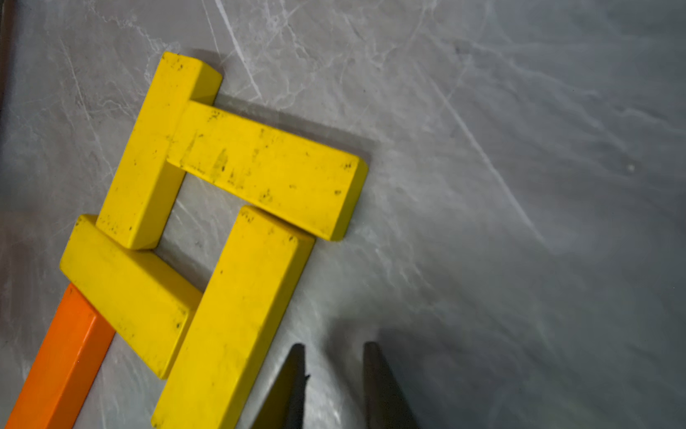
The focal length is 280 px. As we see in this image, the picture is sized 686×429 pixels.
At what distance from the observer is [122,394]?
14.0 centimetres

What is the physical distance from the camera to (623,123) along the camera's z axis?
0.086 metres

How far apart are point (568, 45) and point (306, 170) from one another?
0.317 ft

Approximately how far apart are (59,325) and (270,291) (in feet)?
0.415

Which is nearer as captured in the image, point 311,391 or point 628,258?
point 628,258

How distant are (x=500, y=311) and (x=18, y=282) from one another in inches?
11.02

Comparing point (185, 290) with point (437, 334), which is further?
point (185, 290)

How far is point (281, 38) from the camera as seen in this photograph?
13.1 cm

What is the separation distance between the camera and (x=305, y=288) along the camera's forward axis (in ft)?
0.373

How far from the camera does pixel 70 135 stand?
18.0 cm

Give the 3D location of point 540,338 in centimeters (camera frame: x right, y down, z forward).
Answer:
(5.9, 3.4, 8.7)

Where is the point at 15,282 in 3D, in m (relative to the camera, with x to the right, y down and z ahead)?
(-0.220, 0.042, 0.182)

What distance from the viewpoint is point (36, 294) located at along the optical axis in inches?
6.79

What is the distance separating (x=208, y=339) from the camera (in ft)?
0.359

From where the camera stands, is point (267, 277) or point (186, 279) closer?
point (267, 277)

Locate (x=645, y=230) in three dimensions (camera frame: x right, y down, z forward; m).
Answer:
(0.086, 0.004, 0.082)

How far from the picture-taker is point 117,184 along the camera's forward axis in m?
0.136

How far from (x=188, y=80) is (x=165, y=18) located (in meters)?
0.071

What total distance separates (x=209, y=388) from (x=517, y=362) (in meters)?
0.107

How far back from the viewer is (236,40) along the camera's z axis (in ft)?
0.462

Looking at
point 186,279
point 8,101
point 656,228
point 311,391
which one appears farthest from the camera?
point 8,101

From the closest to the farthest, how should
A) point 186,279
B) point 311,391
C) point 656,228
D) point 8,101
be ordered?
point 656,228 < point 311,391 < point 186,279 < point 8,101
